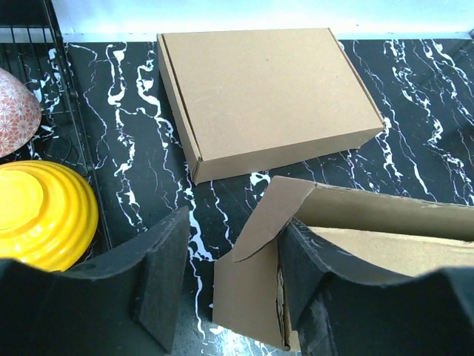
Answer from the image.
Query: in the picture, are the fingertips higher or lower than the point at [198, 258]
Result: Higher
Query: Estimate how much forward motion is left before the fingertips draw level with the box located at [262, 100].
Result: Approx. 0.219 m
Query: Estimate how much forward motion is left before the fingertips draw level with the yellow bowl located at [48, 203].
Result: Approx. 0.060 m
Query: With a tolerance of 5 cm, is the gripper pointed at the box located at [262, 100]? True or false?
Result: False
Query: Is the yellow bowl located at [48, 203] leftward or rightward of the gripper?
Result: Left
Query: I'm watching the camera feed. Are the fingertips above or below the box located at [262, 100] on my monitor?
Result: Below
